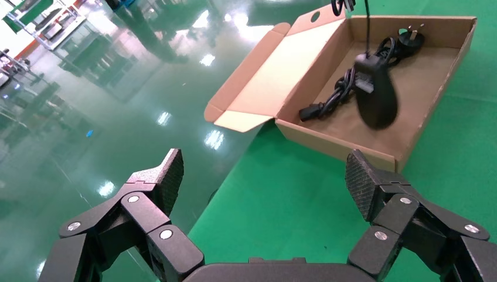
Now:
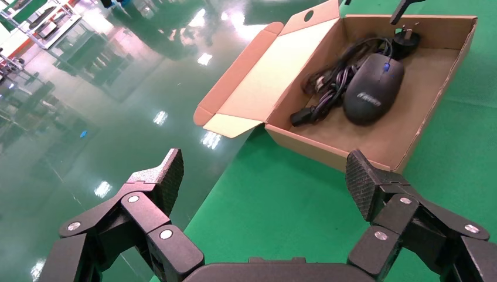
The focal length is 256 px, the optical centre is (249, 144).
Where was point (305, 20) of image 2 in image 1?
[312, 21]
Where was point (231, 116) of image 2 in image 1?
[241, 112]
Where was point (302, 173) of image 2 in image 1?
[311, 165]
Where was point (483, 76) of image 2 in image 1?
[483, 73]
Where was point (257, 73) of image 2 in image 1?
[265, 72]
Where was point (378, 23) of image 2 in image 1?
[383, 23]
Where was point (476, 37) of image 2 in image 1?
[476, 36]
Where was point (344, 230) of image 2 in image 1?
[352, 217]
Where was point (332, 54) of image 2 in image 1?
[338, 54]
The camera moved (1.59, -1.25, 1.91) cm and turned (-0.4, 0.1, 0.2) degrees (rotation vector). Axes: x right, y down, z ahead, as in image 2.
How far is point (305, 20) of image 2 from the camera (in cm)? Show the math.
Match in image 1: (312, 21)
Lens distortion: small
With the camera's turn undone = (312, 21) rotated by (0.4, -0.1, -0.2) degrees = (311, 19)
Shift in x = 311 - 305 = 6 px, too small to triangulate
Depth by eye: about 51.0 cm
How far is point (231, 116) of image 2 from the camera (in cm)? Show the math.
Match in image 1: (241, 112)
Lens distortion: small
With the camera's turn undone = (241, 112) rotated by (0.4, -0.1, -0.2) degrees = (240, 110)
Shift in x = 240 - 231 = 9 px, too small to triangulate
Depth by eye: about 46.4 cm
